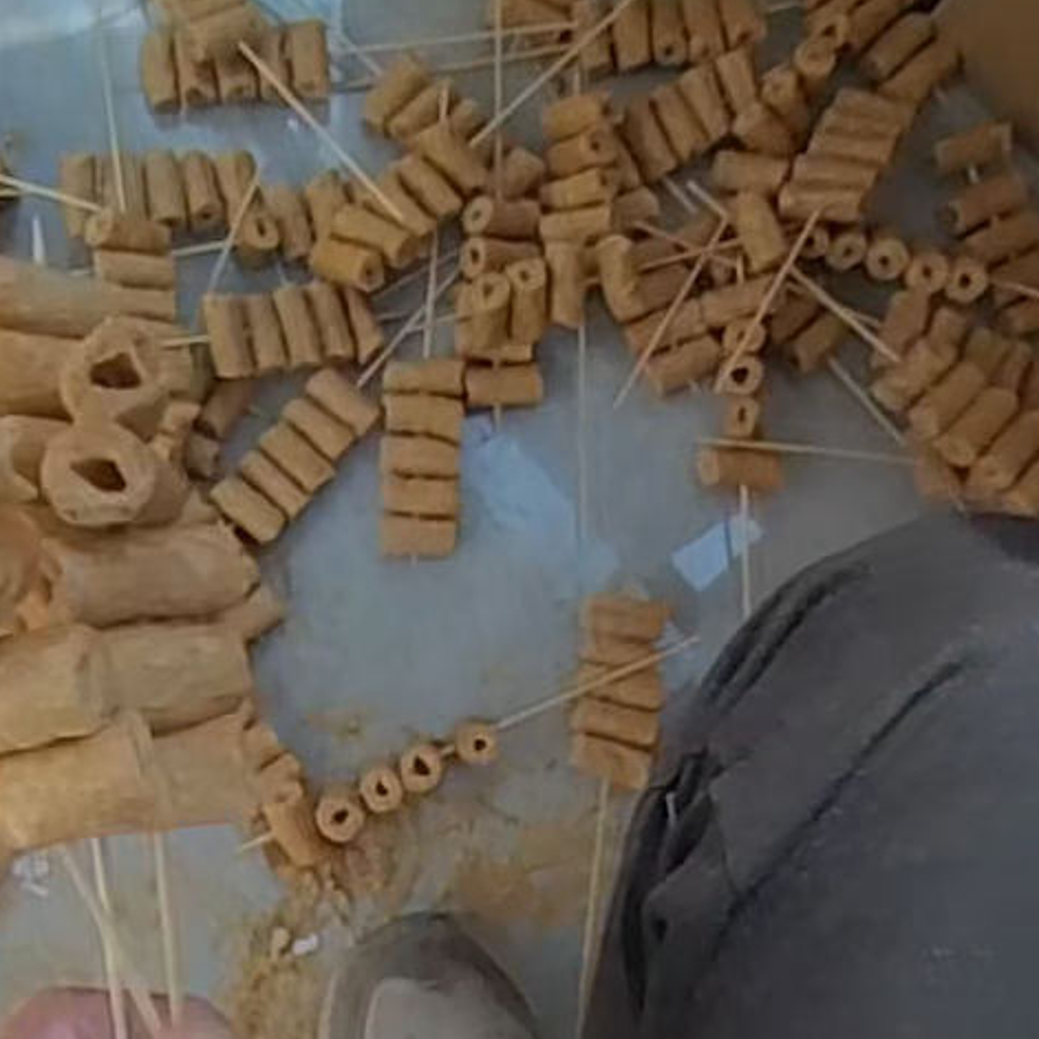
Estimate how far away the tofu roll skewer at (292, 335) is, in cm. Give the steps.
Edge pixels: (204, 341), (377, 322)
Physical span ≈ 8.2 cm
Apparent span = sqrt((377 - 204)^2 + (341 - 322)^2) = 174 px
Focal length ≈ 1390 px
Distance = focal length * physical span / apparent span = 1390 * 8.2 / 174 = 65.5 cm
